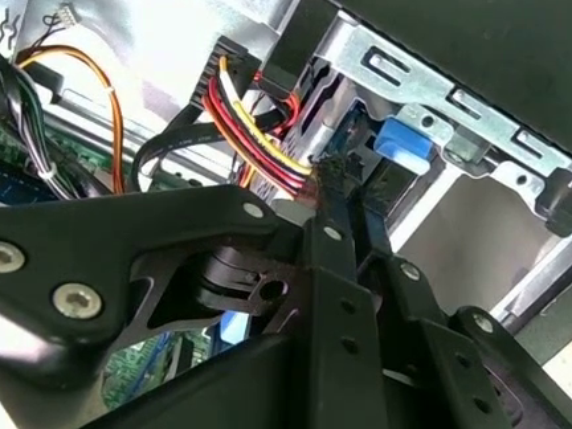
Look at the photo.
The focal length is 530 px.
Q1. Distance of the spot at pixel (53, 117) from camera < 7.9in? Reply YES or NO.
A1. NO

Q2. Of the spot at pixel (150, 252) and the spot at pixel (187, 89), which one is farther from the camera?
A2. the spot at pixel (187, 89)

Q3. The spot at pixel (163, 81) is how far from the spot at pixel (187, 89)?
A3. 0.5in

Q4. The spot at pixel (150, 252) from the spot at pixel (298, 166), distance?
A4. 3.0in

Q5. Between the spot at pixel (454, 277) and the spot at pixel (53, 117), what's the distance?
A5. 9.4in

